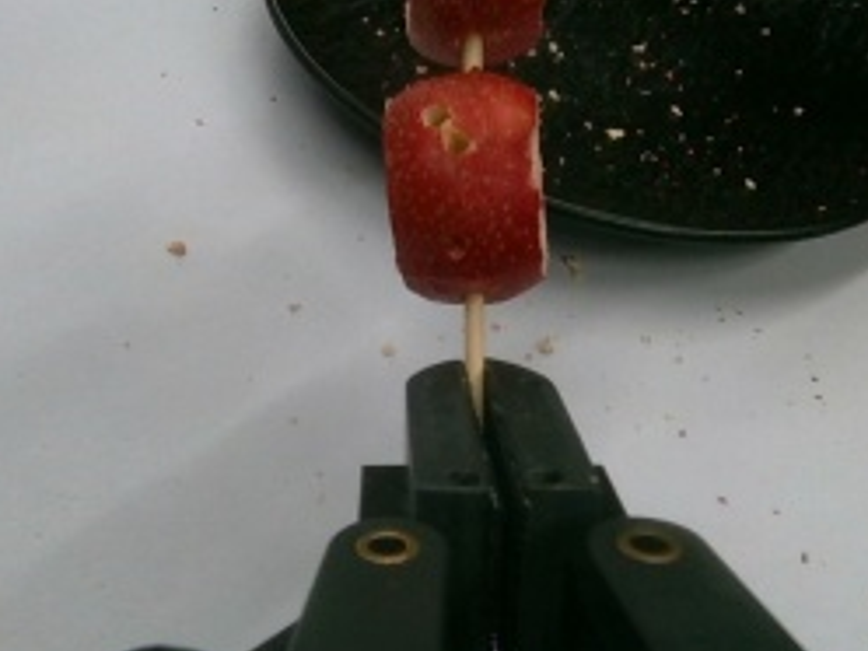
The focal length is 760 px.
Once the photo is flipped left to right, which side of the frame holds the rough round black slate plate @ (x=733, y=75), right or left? Left.
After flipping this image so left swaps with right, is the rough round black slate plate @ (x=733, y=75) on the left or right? Left.
